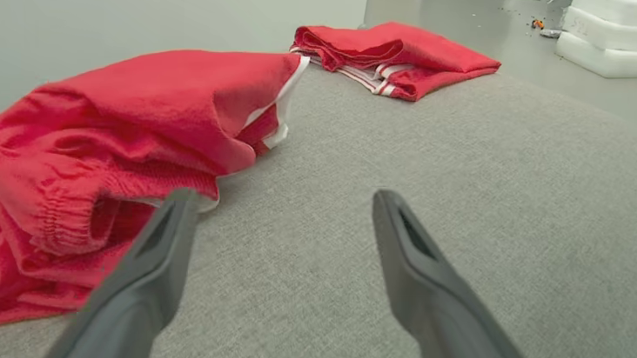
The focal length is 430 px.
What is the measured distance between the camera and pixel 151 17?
2.425 feet

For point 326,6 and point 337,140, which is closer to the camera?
point 337,140

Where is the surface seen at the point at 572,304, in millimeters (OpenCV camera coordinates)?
(147, 73, 259)

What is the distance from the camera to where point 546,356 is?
0.748 feet

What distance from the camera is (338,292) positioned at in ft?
0.747

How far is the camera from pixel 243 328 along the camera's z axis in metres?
0.200

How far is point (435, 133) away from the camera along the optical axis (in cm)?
38.5

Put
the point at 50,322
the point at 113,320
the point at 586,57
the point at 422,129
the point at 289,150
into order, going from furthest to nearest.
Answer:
the point at 586,57, the point at 422,129, the point at 289,150, the point at 50,322, the point at 113,320

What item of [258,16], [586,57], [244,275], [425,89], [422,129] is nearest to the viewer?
[244,275]

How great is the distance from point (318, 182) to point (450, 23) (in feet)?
7.705

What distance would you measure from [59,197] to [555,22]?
284.4cm

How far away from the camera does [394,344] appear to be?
211 mm

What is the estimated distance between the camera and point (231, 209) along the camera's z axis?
0.865 ft

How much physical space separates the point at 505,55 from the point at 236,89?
79.31 inches

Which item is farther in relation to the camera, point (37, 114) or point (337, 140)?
point (337, 140)

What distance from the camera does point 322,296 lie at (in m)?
0.223

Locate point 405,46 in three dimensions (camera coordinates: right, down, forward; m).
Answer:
(0.085, -0.131, 0.428)

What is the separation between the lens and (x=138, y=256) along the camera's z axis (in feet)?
0.265

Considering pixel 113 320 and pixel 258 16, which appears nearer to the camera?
pixel 113 320

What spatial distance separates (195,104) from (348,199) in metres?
0.129

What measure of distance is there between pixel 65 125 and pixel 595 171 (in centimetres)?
40.4

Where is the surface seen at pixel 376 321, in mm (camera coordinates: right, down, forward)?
(29, 72, 219)

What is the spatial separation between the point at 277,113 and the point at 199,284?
0.132 m
